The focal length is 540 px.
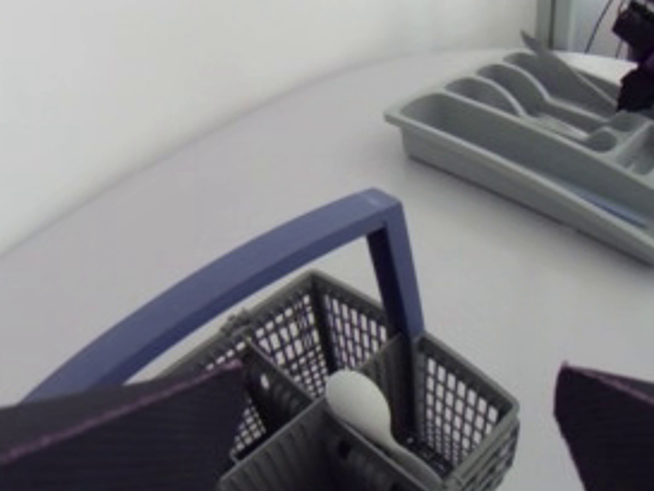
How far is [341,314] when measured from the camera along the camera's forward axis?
1.060 ft

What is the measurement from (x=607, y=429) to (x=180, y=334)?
12.8cm

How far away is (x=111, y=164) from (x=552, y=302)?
0.566 m

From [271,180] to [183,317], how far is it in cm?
47.2

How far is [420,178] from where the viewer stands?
0.593 m

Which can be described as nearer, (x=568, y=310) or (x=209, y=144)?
(x=568, y=310)

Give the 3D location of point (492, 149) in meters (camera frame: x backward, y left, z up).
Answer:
(-0.602, -0.190, 0.112)

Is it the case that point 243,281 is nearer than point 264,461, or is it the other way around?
point 243,281

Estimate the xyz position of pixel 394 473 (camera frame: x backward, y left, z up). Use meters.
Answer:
(-0.231, -0.029, -0.104)

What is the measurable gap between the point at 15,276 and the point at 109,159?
0.201 metres

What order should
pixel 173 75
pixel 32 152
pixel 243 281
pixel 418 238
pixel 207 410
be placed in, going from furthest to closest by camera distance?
pixel 173 75 → pixel 32 152 → pixel 418 238 → pixel 243 281 → pixel 207 410

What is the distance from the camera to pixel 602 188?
0.510m

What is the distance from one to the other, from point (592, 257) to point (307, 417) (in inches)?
13.27

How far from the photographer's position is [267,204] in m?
0.590

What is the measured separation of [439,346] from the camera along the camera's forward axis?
0.263 meters

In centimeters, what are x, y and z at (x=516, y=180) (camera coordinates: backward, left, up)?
(-49.8, -18.1, 6.3)

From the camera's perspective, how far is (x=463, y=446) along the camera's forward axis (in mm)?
290

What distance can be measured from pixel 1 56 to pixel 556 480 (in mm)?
678

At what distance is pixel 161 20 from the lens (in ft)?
2.109

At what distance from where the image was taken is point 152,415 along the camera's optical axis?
7.4 centimetres

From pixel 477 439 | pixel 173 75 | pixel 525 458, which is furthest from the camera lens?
pixel 173 75

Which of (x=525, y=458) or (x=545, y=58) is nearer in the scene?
(x=525, y=458)

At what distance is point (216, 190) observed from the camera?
62.8 centimetres
